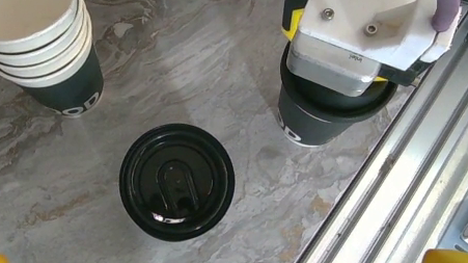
Question: how wide would u say the loose black lid at [177, 183] is
In centimeters, please.
Answer: around 9.0 cm

Question: Tell me the distance from the viewpoint to the loose black lid at [177, 183]. In centimeters, please.
Answer: around 33.1 cm

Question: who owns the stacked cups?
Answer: the photo can't tell us who owns them.

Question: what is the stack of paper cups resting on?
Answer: the stack of cups is on a marble-patterned surface.

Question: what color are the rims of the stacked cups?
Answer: white or off-white

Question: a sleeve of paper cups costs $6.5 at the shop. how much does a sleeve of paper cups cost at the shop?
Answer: $6.5

